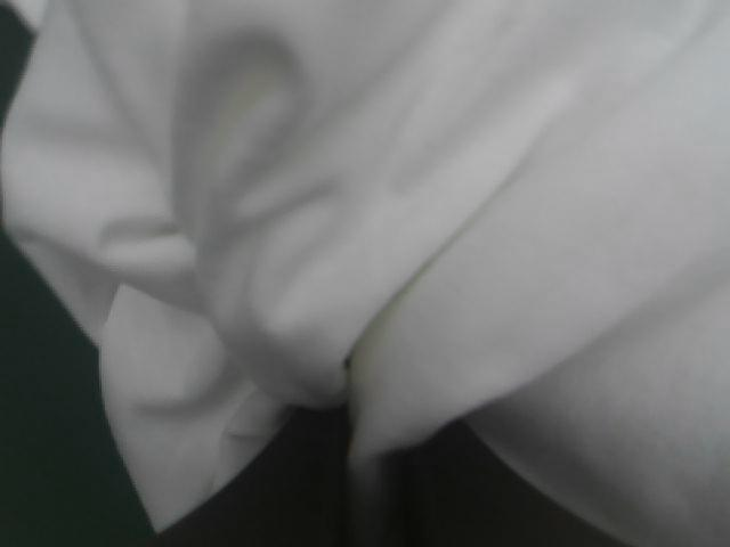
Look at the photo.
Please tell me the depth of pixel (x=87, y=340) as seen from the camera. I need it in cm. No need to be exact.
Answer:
16cm
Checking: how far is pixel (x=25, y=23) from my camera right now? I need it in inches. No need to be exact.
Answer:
6in
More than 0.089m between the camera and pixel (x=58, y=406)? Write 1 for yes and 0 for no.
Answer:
1
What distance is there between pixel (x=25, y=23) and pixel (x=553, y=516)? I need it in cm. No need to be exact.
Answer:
16cm
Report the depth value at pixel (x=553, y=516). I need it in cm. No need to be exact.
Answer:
6cm
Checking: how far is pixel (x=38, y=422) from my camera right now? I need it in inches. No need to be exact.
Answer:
7in
